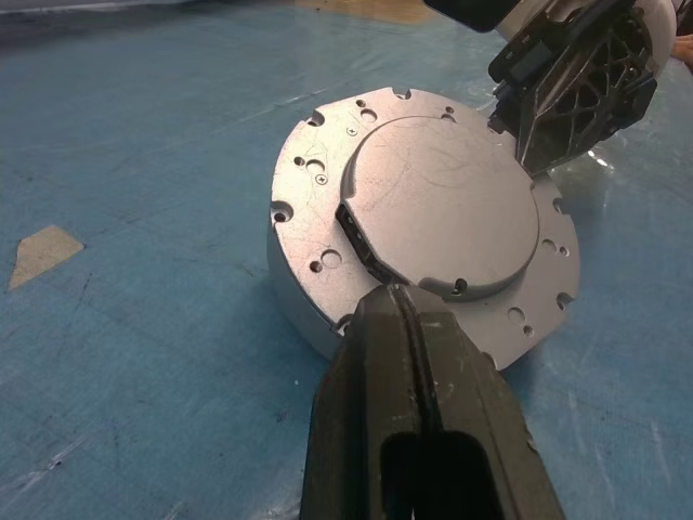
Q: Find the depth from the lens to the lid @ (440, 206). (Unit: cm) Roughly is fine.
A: 11cm
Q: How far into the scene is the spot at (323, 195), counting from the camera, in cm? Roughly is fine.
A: 12cm
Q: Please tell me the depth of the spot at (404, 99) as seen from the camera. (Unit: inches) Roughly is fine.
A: 6in
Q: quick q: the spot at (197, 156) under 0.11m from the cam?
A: nope
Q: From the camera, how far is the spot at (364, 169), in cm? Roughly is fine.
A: 12cm
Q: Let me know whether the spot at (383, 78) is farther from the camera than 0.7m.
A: nope
